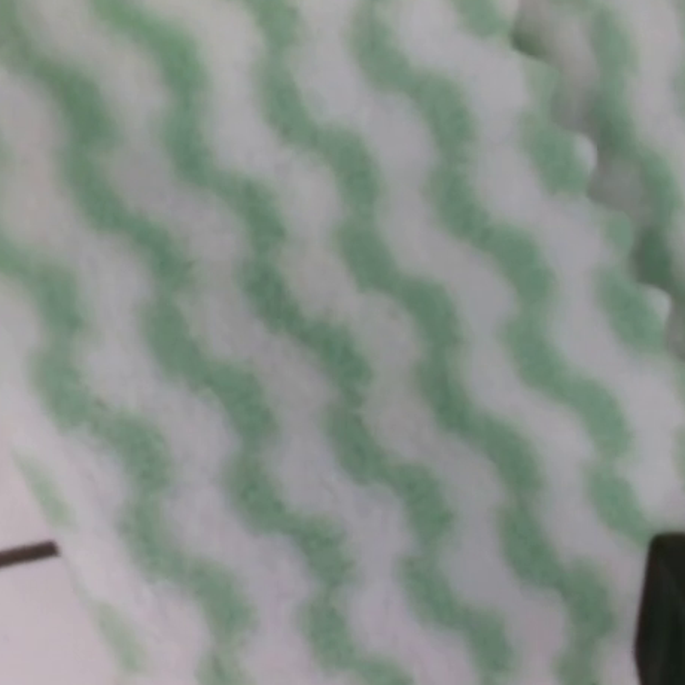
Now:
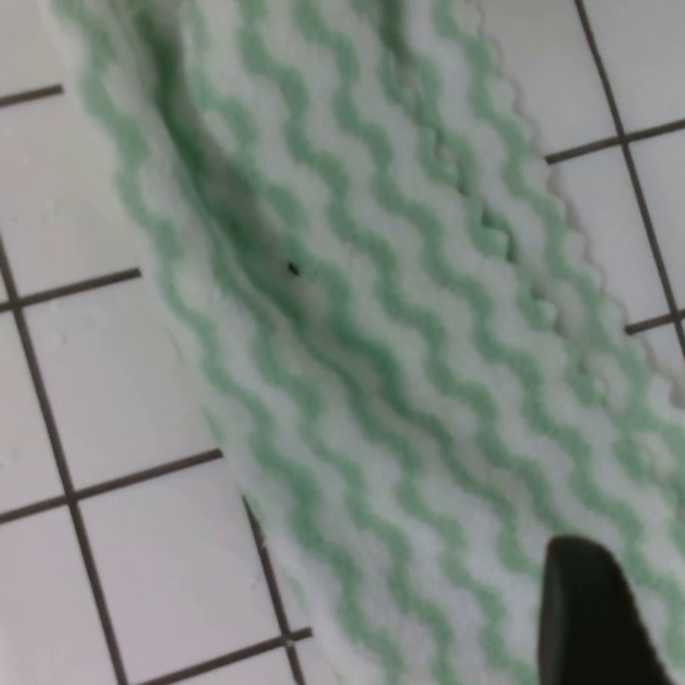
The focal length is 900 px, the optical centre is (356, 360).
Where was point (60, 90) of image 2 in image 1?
out of view
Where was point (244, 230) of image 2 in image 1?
out of view
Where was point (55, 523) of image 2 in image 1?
out of view
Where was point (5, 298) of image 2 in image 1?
out of view
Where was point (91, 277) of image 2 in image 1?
out of view
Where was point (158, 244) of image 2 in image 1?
out of view
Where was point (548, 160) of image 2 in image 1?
out of view
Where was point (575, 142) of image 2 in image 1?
out of view
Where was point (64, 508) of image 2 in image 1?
out of view
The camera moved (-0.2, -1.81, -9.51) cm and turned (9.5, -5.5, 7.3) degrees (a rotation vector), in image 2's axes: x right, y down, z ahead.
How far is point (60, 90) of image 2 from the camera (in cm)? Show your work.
In image 1: out of view, so can't triangulate
Depth by eye ≈ 21.9 cm
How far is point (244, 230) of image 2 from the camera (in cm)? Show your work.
In image 1: out of view, so can't triangulate
Depth by eye ≈ 22.0 cm
